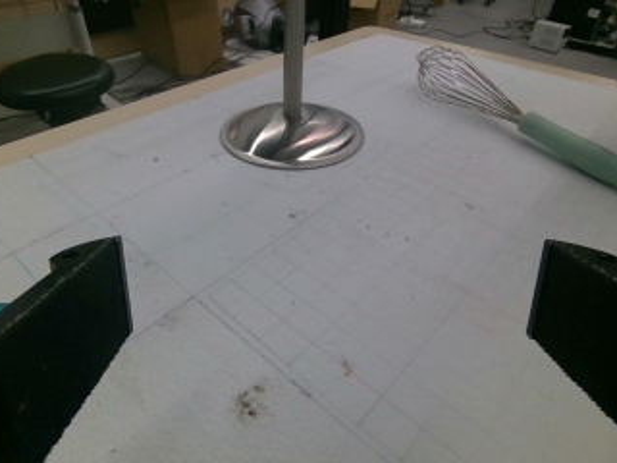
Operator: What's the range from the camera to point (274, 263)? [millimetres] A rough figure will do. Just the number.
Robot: 295
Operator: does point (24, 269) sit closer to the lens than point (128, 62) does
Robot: Yes
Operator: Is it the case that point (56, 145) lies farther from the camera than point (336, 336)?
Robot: Yes
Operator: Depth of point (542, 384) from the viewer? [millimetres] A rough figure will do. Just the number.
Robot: 232
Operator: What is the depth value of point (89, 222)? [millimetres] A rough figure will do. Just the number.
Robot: 320
